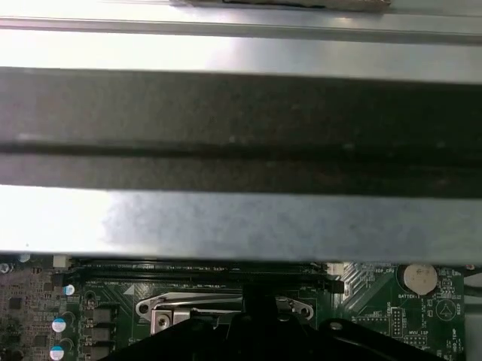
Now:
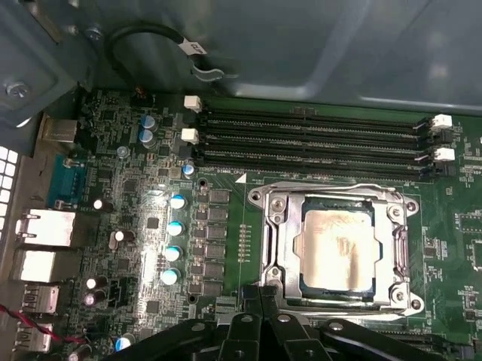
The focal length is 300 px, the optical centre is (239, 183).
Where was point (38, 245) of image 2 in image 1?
out of view
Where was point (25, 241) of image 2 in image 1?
out of view
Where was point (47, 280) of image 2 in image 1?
out of view
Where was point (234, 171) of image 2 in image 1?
[122, 282]
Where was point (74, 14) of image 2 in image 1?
out of view
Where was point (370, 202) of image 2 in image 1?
hidden
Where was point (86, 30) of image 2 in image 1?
out of view
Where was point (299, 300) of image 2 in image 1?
out of view
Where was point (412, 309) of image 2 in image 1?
out of view
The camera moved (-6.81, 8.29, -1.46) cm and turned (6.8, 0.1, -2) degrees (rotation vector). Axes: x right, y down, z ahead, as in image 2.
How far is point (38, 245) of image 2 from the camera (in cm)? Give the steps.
Same point in image 1: out of view, so can't triangulate
Depth by eye ≈ 14.2 cm
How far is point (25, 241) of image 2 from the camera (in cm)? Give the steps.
Same point in image 1: out of view, so can't triangulate
Depth by eye ≈ 14.1 cm
